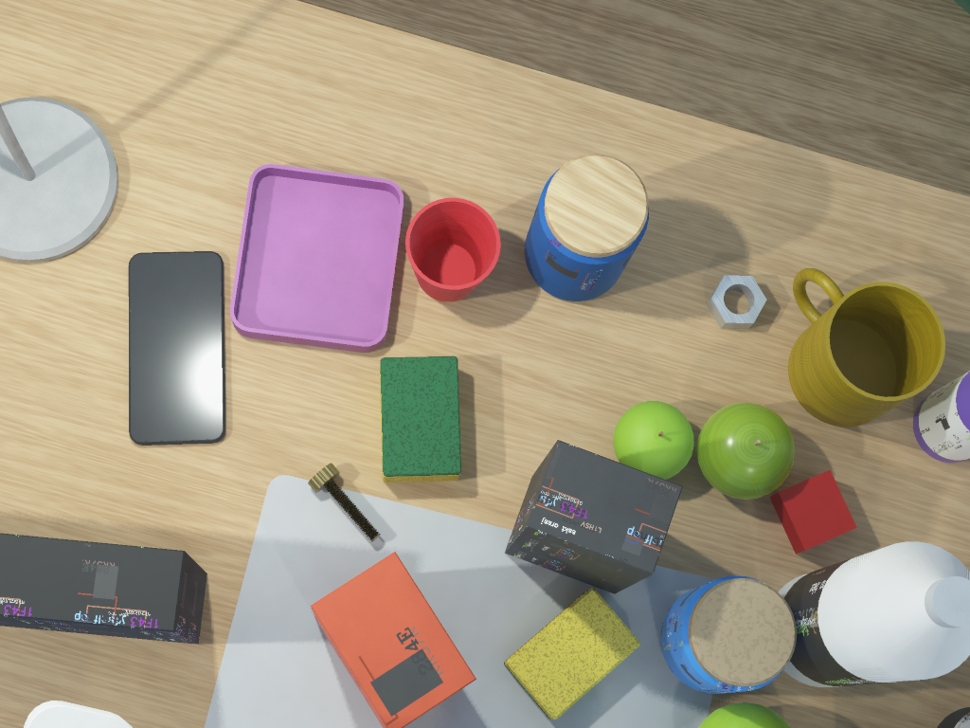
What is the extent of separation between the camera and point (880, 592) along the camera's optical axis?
1.096 meters

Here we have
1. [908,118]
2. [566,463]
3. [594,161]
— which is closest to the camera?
[566,463]

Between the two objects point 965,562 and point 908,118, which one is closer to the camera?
point 965,562

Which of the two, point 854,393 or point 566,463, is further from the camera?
point 854,393

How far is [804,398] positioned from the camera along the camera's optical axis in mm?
1365

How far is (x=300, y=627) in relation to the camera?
4.324 feet

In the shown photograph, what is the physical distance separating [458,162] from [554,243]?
0.555 ft

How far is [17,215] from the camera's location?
4.425ft

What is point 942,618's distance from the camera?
1.040 m

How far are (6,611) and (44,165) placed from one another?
0.391 m

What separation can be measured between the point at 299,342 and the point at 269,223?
100mm

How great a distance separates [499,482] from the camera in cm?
135.2

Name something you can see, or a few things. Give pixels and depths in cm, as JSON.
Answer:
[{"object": "jar", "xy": [728, 635], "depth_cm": 122.5}, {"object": "phone", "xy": [176, 348], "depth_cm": 134.7}]

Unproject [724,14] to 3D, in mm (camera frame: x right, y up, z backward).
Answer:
(322, 470, -2350)

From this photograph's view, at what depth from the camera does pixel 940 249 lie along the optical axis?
141.6 cm

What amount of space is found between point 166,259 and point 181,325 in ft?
0.179

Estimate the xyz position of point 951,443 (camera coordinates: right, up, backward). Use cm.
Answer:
(35.4, -6.0, -132.5)

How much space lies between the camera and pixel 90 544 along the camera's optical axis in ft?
3.748
